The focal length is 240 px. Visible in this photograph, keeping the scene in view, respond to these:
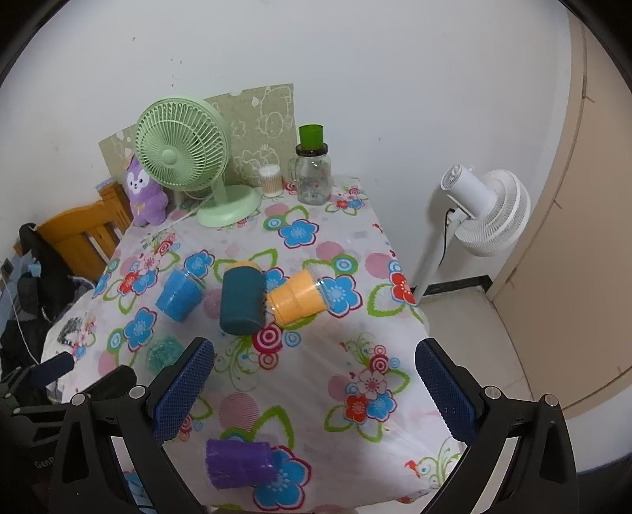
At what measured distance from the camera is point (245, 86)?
44.8cm

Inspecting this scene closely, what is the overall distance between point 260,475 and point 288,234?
0.43 m

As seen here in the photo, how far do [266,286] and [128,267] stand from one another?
37.9 centimetres

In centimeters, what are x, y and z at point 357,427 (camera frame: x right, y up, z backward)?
(5.5, -19.6, -25.7)

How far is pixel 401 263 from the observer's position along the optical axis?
3.211 feet

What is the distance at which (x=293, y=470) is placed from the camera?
0.726ft

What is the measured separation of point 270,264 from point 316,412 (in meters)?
0.27

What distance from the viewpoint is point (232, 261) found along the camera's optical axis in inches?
18.18

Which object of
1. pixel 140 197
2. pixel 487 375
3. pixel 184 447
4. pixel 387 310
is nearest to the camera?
pixel 184 447

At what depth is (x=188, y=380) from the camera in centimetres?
8.2

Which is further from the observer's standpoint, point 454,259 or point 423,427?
point 454,259

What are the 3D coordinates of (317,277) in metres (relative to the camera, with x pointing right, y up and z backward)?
(0.005, -0.012, -0.423)

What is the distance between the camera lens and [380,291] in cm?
39.5

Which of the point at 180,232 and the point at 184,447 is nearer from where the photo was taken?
the point at 184,447

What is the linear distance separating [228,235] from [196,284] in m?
0.18

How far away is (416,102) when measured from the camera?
503 millimetres

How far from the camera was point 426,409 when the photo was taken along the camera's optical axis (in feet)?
0.85

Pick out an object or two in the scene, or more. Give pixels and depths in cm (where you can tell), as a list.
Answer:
- blue cup [179,295]: 34.9 cm
- clear teal cup [164,351]
- dark teal cup [242,300]: 33.6 cm
- purple cup [239,463]: 18.4 cm
- white floor fan [486,211]: 54.1 cm
- orange cup [298,297]: 32.9 cm
